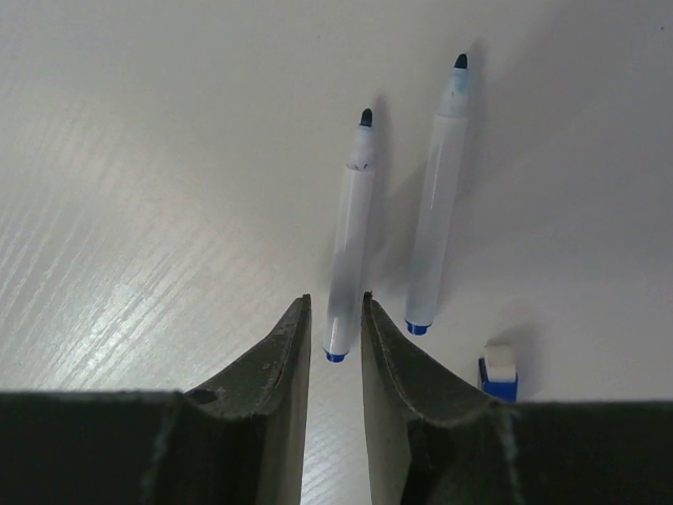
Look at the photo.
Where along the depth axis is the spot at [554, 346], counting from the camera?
~15.5 cm
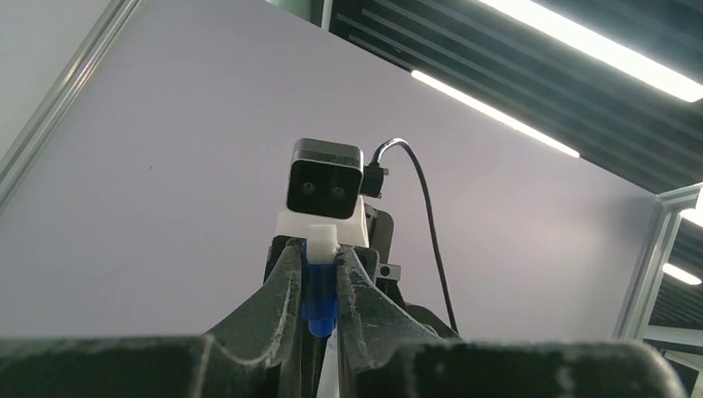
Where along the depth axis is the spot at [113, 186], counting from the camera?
~71.1 cm
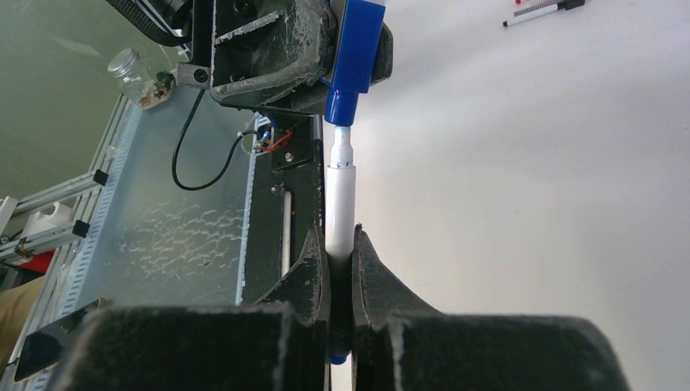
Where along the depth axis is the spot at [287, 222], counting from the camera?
~50.1 cm
